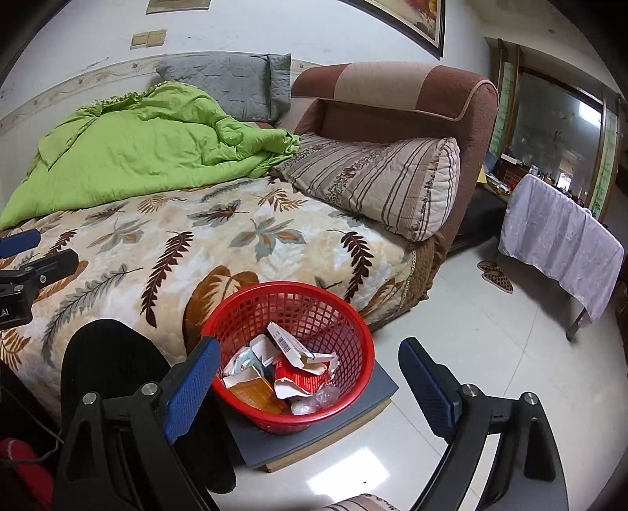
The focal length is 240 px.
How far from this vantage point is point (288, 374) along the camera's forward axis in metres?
0.29

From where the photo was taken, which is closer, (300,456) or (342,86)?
(300,456)

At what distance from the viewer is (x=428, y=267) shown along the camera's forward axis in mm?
604

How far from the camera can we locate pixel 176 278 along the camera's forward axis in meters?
0.34

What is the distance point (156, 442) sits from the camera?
0.04m

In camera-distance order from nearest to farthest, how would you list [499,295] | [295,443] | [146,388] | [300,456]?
1. [146,388]
2. [295,443]
3. [300,456]
4. [499,295]

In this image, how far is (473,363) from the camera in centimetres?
78.1

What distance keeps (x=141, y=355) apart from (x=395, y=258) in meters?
0.50

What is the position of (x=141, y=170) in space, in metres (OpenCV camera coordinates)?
(-0.579, -0.346, 0.625)

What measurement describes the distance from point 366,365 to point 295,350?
94 mm

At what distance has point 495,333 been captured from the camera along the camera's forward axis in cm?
91.3

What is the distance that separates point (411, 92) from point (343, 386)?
0.78 metres

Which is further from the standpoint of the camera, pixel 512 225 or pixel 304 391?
pixel 512 225

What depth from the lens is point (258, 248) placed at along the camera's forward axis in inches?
17.11

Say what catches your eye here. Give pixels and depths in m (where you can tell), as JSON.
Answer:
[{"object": "grey board", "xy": [377, 397], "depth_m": 0.403}, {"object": "red mesh basket", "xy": [345, 315]}, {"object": "cloth-covered table", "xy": [557, 236]}]

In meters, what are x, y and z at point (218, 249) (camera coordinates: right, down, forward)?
(-0.167, -0.039, 0.414)

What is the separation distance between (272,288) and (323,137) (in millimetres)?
884

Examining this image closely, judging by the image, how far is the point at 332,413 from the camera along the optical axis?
207mm
